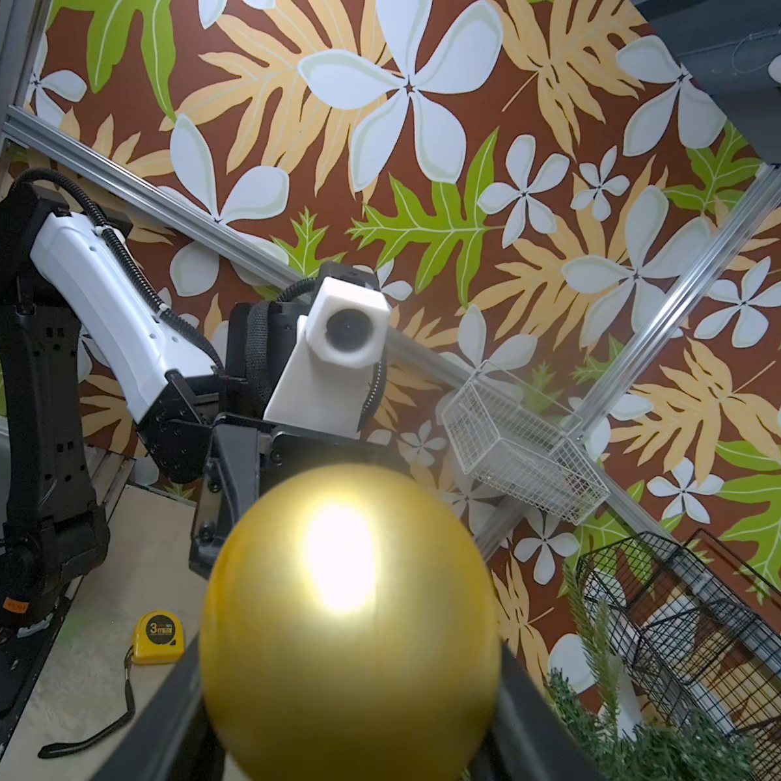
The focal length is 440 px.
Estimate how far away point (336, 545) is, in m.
0.071
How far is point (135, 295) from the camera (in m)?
0.353
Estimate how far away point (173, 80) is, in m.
0.542
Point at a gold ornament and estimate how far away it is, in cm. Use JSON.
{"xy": [351, 643], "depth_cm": 6.4}
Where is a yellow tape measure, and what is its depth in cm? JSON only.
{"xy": [159, 630], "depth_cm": 52.9}
